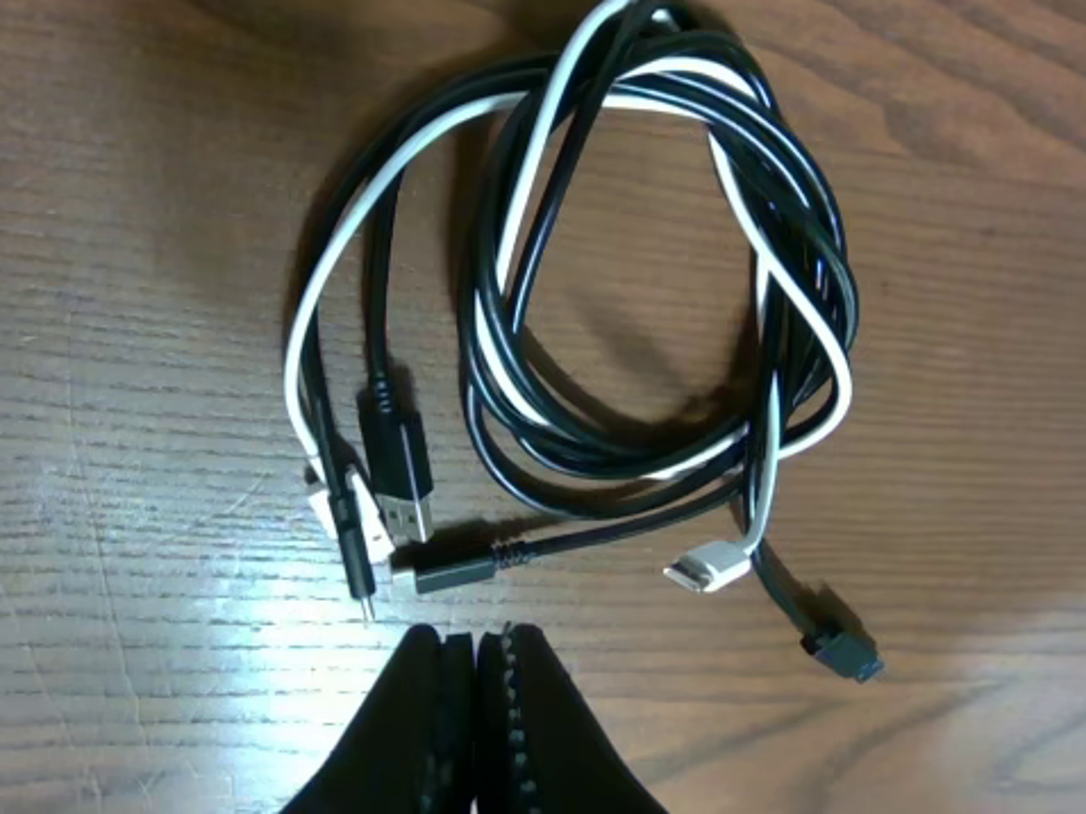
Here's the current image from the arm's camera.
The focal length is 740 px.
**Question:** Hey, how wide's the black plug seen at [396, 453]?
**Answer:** 1.4cm

